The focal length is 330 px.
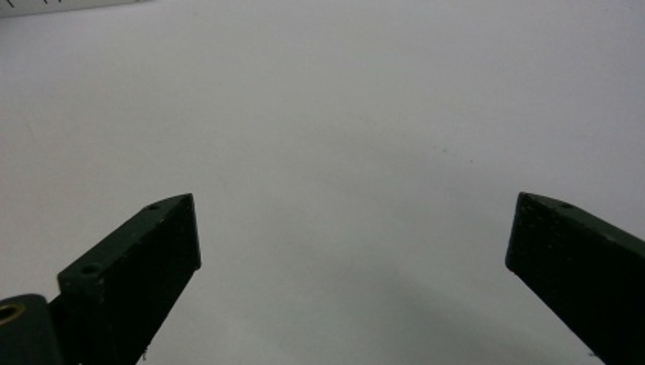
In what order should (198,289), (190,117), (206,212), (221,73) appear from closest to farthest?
(198,289)
(206,212)
(190,117)
(221,73)

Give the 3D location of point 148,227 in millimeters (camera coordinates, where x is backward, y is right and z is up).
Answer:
(-72, -38, -10)

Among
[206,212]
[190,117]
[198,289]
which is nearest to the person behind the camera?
[198,289]

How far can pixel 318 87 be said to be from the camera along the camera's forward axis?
216 mm

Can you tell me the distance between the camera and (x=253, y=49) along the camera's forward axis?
0.822 feet

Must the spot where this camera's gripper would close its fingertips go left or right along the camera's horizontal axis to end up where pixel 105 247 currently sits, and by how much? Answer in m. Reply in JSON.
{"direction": "left", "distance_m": 0.052}

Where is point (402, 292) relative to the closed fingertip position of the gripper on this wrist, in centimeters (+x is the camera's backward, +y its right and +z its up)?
(-2.1, 2.4, -3.8)

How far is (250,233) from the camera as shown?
15.5 cm

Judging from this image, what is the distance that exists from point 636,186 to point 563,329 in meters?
0.09

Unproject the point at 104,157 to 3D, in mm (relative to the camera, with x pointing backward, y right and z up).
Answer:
(-192, -127, 14)

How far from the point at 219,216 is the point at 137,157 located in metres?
0.07

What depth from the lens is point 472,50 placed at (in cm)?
23.0

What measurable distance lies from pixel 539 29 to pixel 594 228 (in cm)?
23.4

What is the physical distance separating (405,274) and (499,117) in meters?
0.11

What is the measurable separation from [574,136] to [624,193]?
39 millimetres

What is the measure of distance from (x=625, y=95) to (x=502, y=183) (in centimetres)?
10.8

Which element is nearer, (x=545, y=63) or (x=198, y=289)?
(x=198, y=289)

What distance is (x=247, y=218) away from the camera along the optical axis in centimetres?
16.0

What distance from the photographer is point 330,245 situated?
14.8 centimetres

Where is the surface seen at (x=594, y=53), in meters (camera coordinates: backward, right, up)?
(-0.218, 0.181, 0.085)

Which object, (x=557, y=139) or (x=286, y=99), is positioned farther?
(x=286, y=99)

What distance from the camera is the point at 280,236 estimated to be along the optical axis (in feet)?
0.50

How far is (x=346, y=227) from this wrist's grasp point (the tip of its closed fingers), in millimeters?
43

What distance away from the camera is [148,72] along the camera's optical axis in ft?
0.79

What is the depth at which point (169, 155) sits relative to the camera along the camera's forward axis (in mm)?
189

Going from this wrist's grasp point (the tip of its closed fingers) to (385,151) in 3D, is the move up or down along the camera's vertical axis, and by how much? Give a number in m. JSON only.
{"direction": "up", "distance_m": 0.023}

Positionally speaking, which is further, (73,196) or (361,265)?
(73,196)
